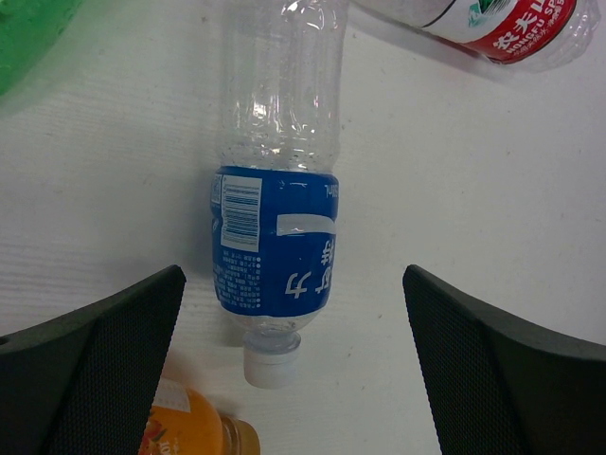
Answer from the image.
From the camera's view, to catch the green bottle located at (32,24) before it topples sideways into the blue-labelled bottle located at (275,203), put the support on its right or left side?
right
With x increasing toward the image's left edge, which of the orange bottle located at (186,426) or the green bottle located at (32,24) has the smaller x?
the orange bottle
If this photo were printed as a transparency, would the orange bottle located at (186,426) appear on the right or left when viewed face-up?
left
